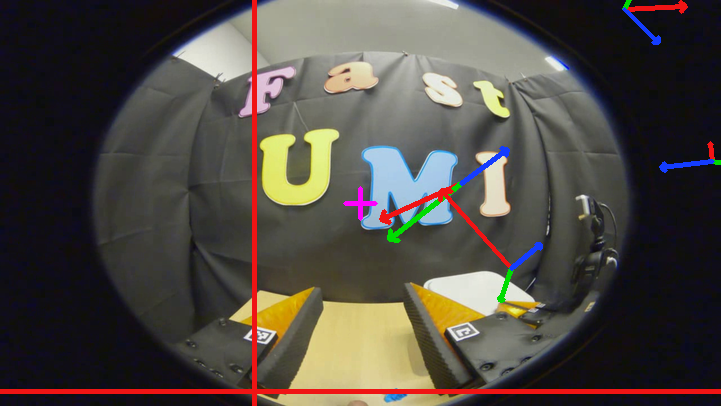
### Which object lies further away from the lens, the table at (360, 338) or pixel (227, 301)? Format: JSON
{"result": "pixel (227, 301)"}

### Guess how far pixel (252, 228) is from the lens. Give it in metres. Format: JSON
{"result_m": 0.628}

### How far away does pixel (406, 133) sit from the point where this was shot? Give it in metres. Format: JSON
{"result_m": 0.617}

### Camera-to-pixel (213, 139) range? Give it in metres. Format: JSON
{"result_m": 0.619}

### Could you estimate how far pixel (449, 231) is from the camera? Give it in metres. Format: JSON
{"result_m": 0.611}

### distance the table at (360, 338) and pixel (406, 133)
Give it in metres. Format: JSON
{"result_m": 0.840}

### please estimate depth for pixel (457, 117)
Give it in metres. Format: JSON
{"result_m": 0.607}

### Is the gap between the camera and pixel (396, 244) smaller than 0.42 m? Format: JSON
{"result": false}

